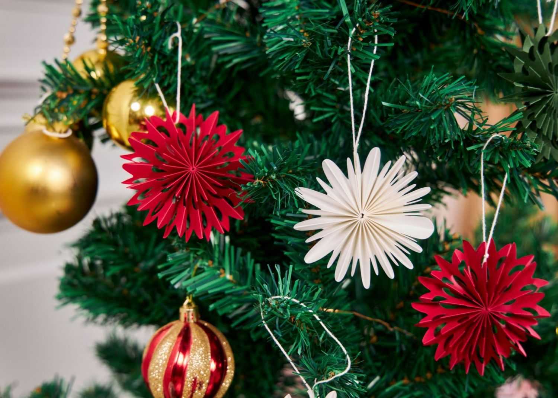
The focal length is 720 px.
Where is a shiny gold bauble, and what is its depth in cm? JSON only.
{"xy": [128, 112], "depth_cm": 57.1}
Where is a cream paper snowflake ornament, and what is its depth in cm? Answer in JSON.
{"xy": [365, 208], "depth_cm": 47.0}
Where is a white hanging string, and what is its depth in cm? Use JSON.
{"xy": [484, 203], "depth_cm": 47.9}
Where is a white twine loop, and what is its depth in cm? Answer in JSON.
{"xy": [365, 93], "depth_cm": 48.3}
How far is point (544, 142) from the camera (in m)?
0.49
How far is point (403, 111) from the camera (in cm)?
48.7
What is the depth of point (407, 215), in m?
0.47
